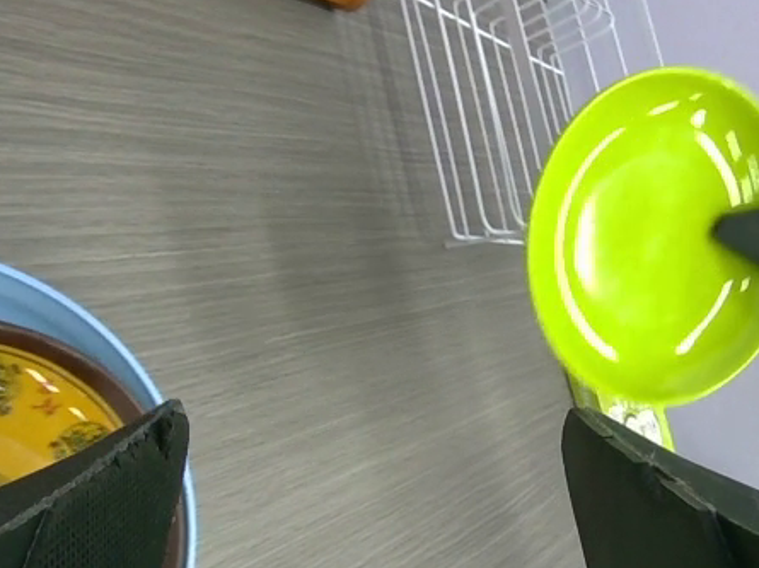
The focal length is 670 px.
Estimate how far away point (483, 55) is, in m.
0.613
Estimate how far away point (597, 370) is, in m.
0.296
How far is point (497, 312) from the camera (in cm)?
53.7
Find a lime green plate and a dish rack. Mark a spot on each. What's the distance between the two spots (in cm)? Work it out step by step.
Lime green plate: at (654, 314), depth ≈ 31.6 cm
Dish rack: at (517, 38), depth ≈ 45.3 cm
Gap in the image plane ≈ 19.6 cm
Depth gap = 45.3 - 31.6 = 13.7 cm
Distance = sqrt(gap in the image plane^2 + depth gap^2) = sqrt(19.6^2 + 13.7^2) = 23.9 cm
